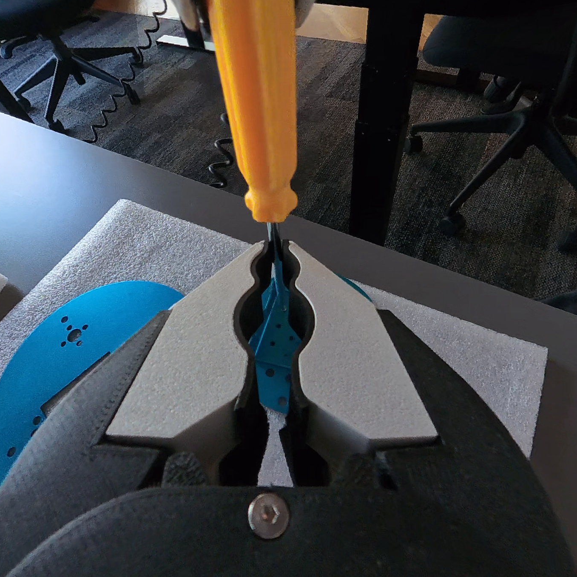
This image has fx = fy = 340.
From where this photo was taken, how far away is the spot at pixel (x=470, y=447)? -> 6.5 centimeters.
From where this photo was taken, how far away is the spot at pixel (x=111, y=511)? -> 5.1 centimeters.
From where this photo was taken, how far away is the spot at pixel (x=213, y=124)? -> 147.6 centimeters.
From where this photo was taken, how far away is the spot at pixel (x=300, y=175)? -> 125.8 centimeters.
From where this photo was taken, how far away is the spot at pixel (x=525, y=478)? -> 6.0 centimeters.
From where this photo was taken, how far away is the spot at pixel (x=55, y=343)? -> 19.5 centimeters.
